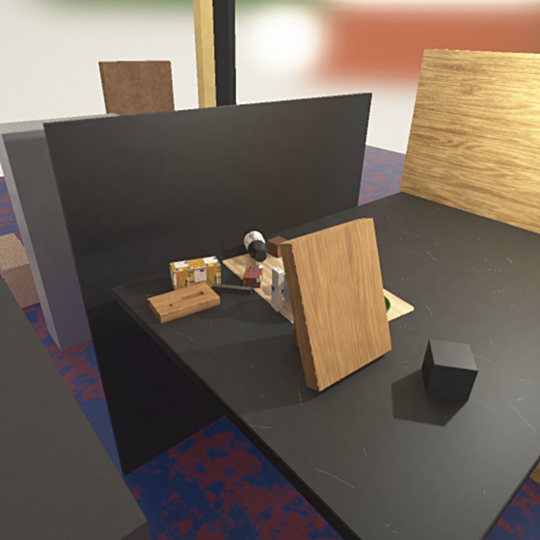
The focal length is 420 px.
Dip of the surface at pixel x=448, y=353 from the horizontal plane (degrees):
0°
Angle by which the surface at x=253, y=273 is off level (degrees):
2°
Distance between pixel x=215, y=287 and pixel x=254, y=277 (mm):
85 mm
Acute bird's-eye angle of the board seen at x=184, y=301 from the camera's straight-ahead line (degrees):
56°
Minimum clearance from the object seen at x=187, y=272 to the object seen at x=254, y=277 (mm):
49 mm
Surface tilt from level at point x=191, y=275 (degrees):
90°
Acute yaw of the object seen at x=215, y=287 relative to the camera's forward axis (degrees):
82°
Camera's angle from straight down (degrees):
61°
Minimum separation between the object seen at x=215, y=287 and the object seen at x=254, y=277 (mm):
14 mm
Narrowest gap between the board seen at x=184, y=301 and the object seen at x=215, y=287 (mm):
9 mm
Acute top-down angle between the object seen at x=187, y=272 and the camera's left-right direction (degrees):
21°
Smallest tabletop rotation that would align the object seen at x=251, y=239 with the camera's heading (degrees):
13°
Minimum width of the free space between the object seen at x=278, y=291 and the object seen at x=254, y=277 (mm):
71 mm
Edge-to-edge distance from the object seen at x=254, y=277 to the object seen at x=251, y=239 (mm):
40 mm
